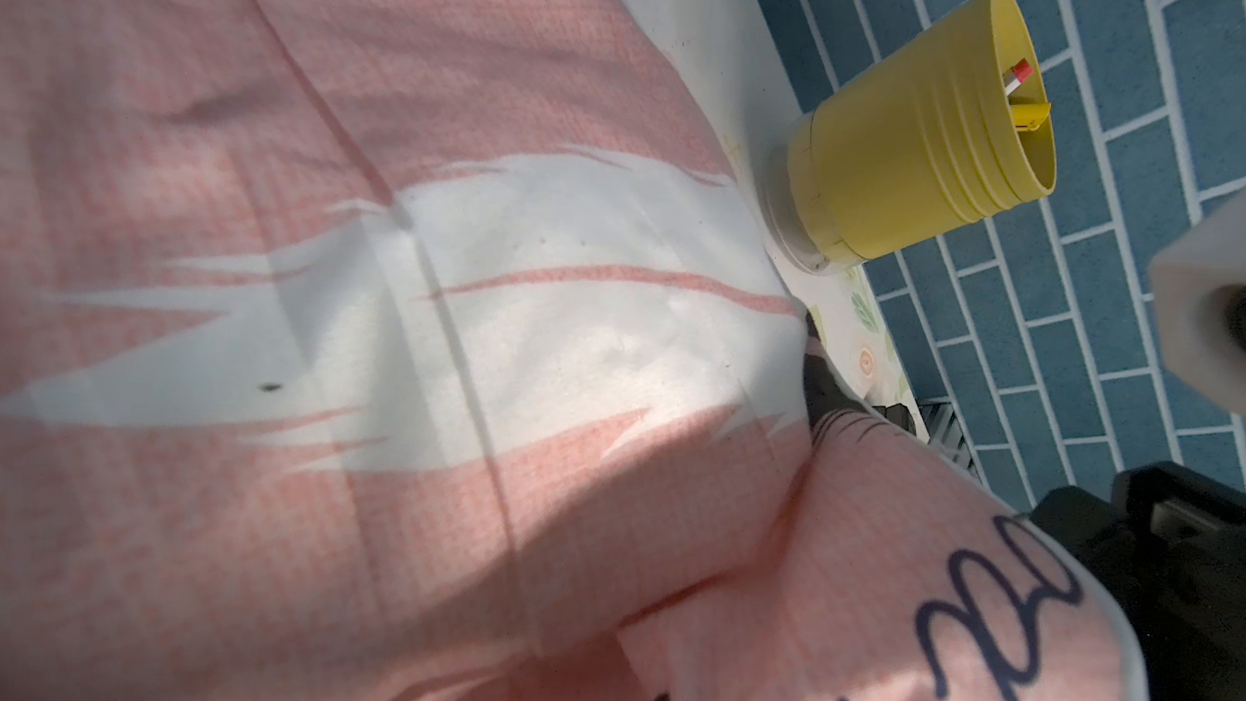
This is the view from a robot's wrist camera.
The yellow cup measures 111 mm across.
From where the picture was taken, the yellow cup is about 318 mm away.
